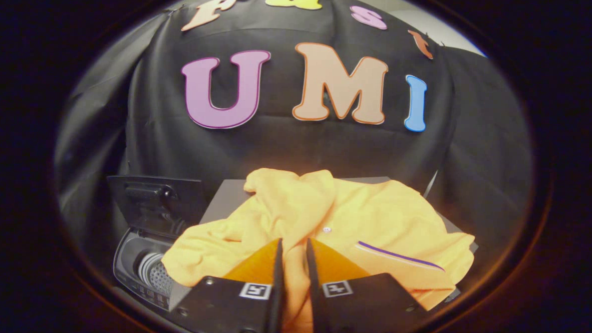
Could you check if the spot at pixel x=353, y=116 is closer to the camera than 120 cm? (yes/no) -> yes
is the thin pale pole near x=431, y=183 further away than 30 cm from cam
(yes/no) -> yes
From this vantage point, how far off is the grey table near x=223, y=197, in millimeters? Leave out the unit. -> 249
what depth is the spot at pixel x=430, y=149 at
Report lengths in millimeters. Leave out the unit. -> 570
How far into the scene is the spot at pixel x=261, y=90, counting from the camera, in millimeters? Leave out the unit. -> 424
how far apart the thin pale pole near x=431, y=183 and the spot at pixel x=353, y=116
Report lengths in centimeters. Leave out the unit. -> 65.9
